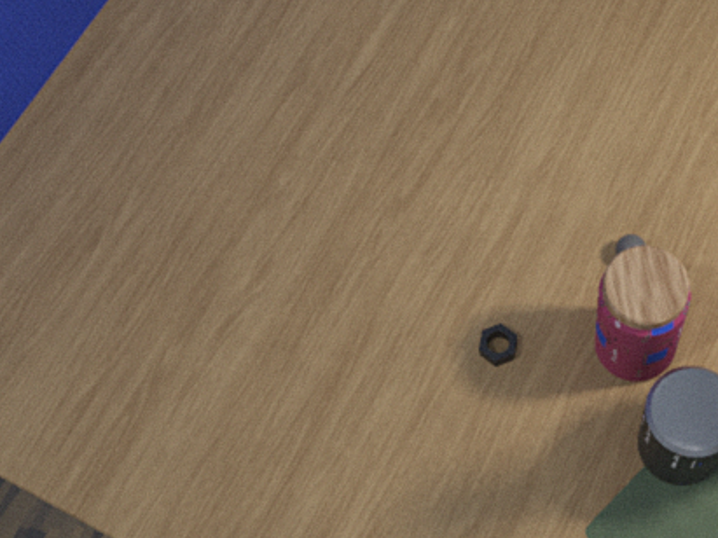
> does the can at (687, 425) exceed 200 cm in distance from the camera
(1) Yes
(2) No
(2) No
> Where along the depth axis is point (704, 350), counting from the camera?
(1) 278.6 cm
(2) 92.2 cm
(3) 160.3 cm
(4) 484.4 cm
(2) 92.2 cm
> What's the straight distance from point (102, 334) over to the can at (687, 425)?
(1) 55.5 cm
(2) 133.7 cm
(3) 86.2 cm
(1) 55.5 cm
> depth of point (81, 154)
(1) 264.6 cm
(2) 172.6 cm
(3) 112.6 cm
(3) 112.6 cm
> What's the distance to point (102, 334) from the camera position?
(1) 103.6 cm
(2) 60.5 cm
(1) 103.6 cm
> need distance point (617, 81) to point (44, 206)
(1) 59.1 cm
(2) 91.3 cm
(1) 59.1 cm
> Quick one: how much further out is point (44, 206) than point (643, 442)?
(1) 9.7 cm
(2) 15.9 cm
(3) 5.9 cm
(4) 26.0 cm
(4) 26.0 cm
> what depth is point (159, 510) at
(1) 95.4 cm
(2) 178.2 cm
(1) 95.4 cm
